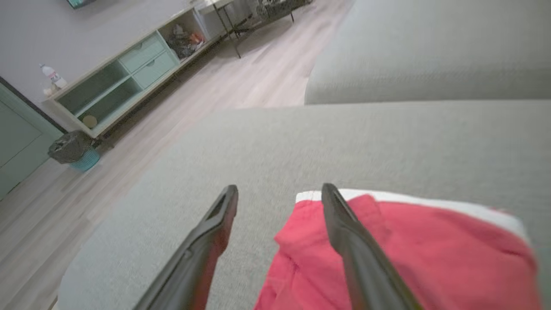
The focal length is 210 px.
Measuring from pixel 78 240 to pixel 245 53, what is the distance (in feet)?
6.398

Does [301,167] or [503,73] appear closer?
[301,167]

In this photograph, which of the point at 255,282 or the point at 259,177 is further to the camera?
the point at 259,177

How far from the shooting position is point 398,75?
1.318 feet

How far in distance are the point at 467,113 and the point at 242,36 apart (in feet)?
9.281

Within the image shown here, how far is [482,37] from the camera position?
346 mm

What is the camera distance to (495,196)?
0.541ft

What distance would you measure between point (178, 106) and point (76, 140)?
771 millimetres

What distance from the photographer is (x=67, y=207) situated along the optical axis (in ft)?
4.460

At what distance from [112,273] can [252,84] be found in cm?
142.6

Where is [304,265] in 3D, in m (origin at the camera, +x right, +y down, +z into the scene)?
(0.020, 0.063, 0.146)

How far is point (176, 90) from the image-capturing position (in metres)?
2.107

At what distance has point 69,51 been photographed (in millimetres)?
1637

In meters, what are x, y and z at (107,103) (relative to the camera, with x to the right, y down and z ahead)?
(-1.504, -0.618, 1.854)

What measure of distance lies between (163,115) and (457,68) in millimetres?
1948

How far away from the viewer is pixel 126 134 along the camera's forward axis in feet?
5.999

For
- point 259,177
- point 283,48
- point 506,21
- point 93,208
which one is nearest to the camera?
point 259,177

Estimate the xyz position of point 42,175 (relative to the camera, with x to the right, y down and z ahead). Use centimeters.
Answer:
(-231.4, 2.7, 200.7)

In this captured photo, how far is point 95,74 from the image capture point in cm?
174.6

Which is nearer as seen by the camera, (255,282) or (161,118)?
(255,282)

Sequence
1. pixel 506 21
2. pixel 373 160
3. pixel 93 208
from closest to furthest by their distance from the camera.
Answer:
pixel 373 160 → pixel 506 21 → pixel 93 208

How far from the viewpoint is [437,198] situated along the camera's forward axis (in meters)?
0.181

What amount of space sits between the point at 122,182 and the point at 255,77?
1135 millimetres
